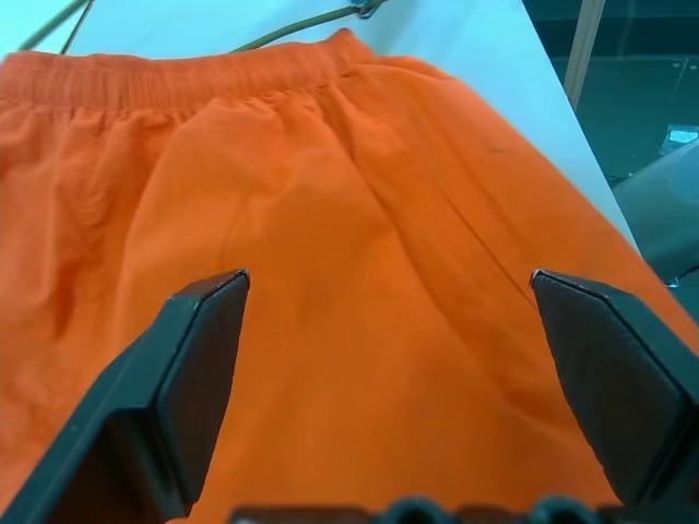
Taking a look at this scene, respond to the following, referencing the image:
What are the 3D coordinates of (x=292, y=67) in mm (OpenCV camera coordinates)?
(-30, -102, 222)

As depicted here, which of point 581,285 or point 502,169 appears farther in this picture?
point 502,169

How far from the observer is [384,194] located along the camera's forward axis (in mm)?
179

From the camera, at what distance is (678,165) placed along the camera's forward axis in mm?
300

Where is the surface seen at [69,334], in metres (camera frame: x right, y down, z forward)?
(-0.102, 0.026, 0.155)

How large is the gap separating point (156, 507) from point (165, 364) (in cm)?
2.3

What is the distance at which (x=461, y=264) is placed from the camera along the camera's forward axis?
6.18 inches

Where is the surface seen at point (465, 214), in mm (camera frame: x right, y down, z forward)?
(46, -19, 169)

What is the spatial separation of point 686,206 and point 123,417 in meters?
0.359

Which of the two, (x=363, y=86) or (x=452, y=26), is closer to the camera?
(x=363, y=86)

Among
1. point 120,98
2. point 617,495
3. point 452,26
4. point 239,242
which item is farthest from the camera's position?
point 452,26

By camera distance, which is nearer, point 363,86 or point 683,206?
point 363,86

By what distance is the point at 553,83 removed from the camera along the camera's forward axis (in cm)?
23.4

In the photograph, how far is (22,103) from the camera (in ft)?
0.667

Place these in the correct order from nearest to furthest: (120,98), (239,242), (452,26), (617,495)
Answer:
(617,495) < (239,242) < (120,98) < (452,26)

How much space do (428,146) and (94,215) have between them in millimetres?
142

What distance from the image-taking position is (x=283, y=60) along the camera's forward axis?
22.3cm

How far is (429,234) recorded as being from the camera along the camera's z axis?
0.166m

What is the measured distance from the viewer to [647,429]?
0.067 m

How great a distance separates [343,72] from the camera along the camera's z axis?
8.81 inches

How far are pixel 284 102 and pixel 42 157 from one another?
0.112 meters

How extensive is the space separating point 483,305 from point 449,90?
108 mm
